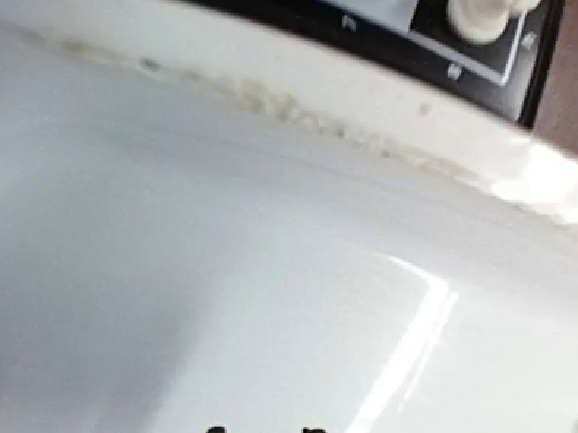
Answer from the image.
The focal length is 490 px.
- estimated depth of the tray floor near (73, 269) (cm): 13.1
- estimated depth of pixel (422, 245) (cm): 13.7
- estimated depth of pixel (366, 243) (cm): 13.8
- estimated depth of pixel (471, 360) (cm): 15.1
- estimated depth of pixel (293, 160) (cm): 12.3
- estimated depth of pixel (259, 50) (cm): 5.6
